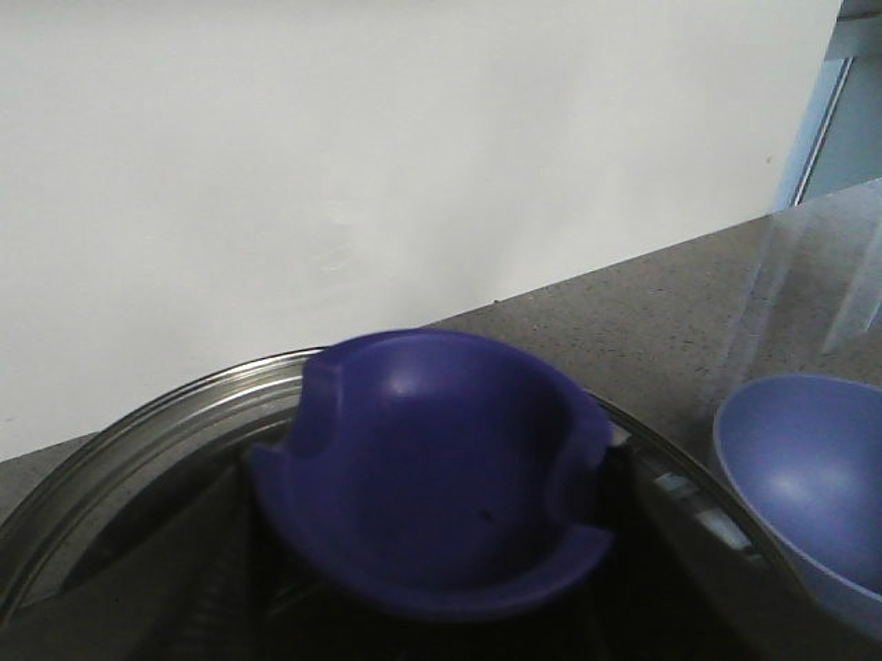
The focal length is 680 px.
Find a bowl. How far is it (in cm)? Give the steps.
Location: (430, 478)
Endpoints: (252, 475), (596, 475)
Span in pixels = 596 − 252 = 344 px
Real span ≈ 5.5 cm
Distance from the camera = focal length × real span ÷ span in pixels = 680 × 5.5 ÷ 344 = 10.9 cm
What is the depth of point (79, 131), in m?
0.319
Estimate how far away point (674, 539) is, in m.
0.095
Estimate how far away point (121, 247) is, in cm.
35.7
